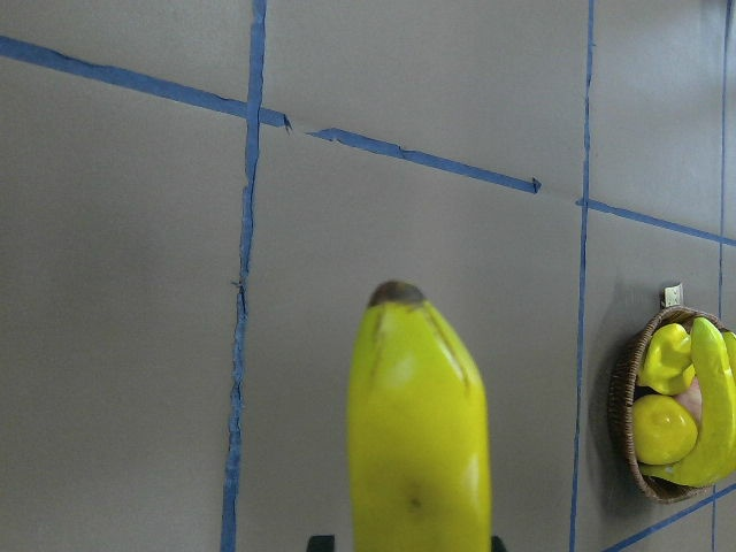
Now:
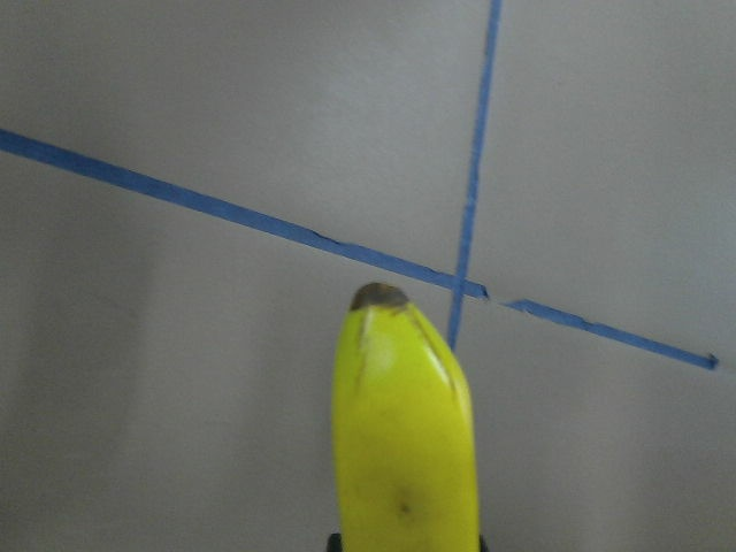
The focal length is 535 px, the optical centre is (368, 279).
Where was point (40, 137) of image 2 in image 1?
out of view
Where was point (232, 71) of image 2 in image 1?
out of view
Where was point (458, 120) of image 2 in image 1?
out of view
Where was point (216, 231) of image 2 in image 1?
out of view
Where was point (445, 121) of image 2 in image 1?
out of view
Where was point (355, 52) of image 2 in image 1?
out of view
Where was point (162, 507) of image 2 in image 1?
out of view
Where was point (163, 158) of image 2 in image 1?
out of view
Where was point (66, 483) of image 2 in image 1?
out of view
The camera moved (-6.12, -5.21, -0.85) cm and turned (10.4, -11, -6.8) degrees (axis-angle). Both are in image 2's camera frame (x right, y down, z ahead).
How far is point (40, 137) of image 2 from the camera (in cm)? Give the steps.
Match in image 1: out of view, so can't triangulate
Depth by eye ≈ 26.1 cm
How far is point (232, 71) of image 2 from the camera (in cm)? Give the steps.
Match in image 1: out of view, so can't triangulate
Depth by eye ≈ 31.2 cm
